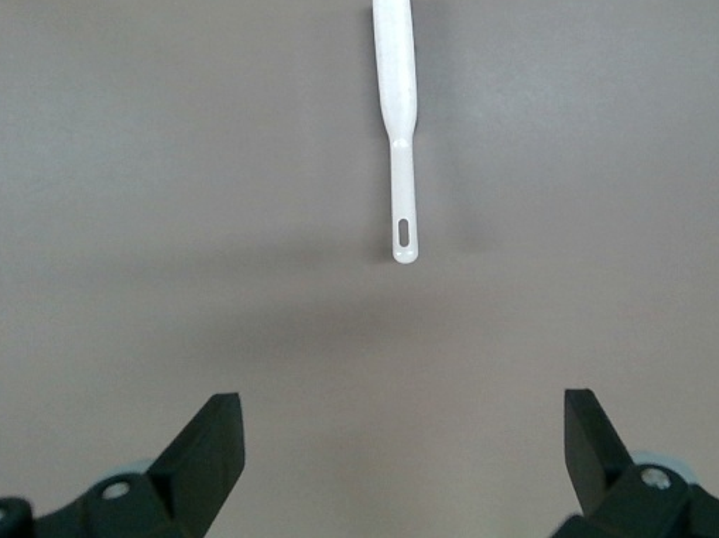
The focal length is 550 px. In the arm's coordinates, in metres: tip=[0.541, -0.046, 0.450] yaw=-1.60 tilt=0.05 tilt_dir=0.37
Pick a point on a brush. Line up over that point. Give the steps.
Brush: pixel (396, 115)
Spot straight below the gripper: (433, 224)
Gap right in the image ≈ -0.035 m
Gap up in the image ≈ 0.118 m
Image right, in the arm's axes = (cos(yaw), sin(yaw)) = (cos(-1.60), sin(-1.60)) = (-0.029, -1.000)
Image up, in the arm's axes = (-sin(yaw), cos(yaw)) = (1.000, -0.029)
Move = gap right × image right + gap up × image up = -0.035 × (-0.029, -1.000) + 0.118 × (1.000, -0.029) = (0.119, 0.032) m
New position = tip + move = (0.541, -0.046) + (0.119, 0.032) = (0.660, -0.014) m
Distance to move = √(0.119² + 0.032²) = 0.123 m
Lined up to begin with (within 0.02 m)? 0.123 ≥ 0.02, so no
